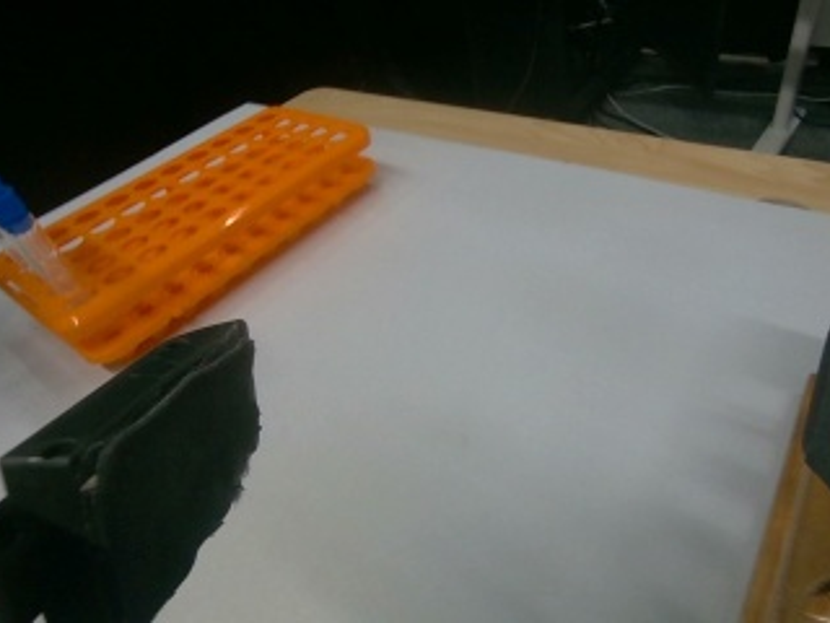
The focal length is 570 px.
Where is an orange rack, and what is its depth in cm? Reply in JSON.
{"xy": [162, 242], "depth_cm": 34.6}
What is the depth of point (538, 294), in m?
0.331
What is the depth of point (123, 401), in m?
0.063
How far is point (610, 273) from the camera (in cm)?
33.4
